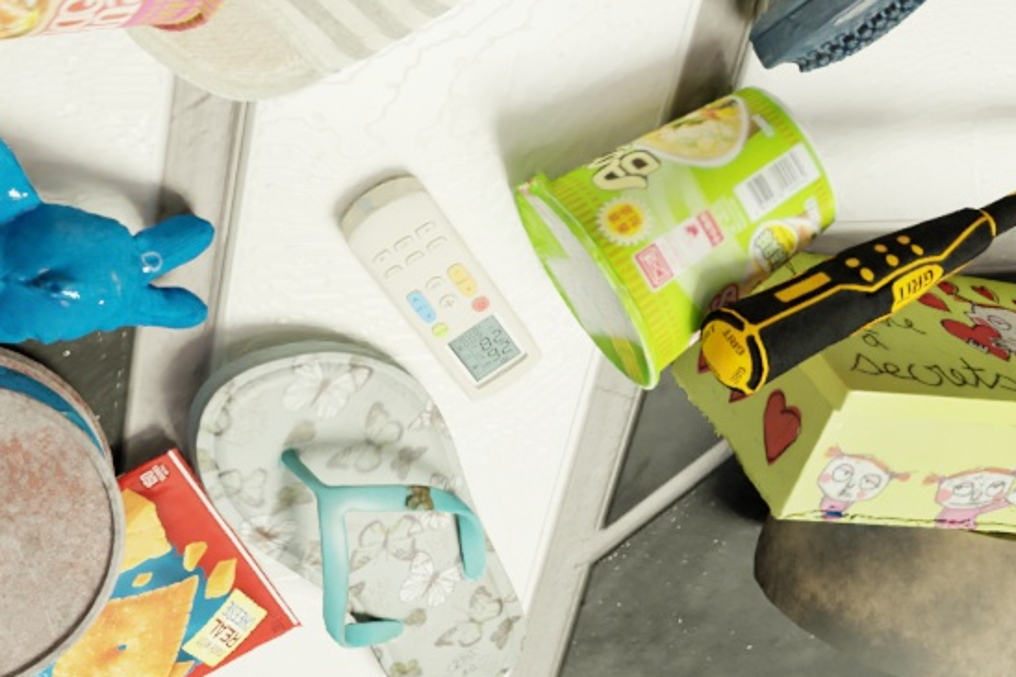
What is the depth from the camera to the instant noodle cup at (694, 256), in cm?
70.5
